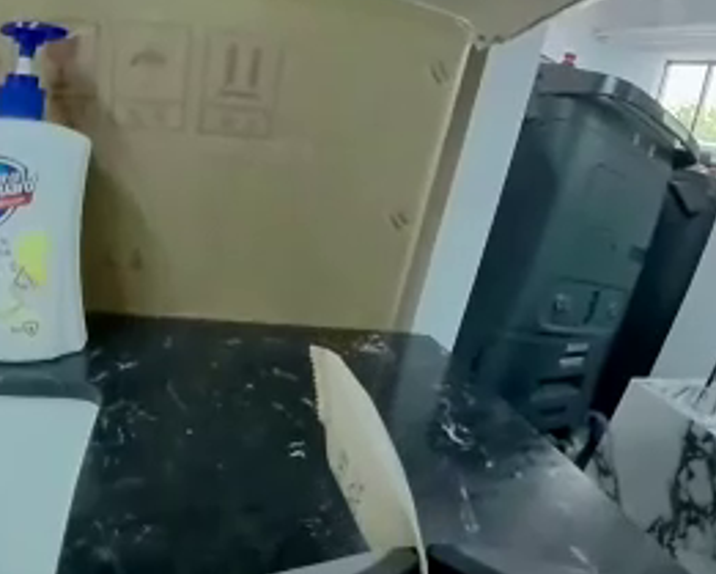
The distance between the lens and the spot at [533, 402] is 0.952 m.
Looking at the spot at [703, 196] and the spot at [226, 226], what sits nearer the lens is the spot at [226, 226].
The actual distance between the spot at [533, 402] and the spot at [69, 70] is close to 1.044 m.
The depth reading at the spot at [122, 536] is 0.136 m.
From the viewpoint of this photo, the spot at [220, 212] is 0.315 m away.
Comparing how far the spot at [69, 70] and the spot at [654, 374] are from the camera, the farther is the spot at [654, 374].
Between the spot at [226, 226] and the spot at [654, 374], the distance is 1.226 m.
